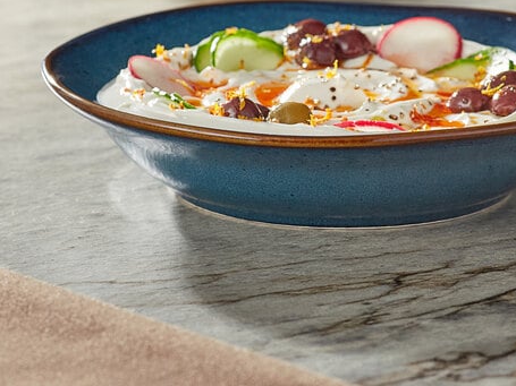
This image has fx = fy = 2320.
* **Euclidean the bowl foot seen at (343, 220)–the blue ceramic bowl seen at (343, 160) (centimetres):** 4.1
* **Euclidean the radish slice seen at (421, 43)–the cucumber slice seen at (481, 65) (centimetres):** 2.3
* **straight-line distance the kalamata olive seen at (244, 109) to the spot at (397, 283) (centimetres):** 7.5
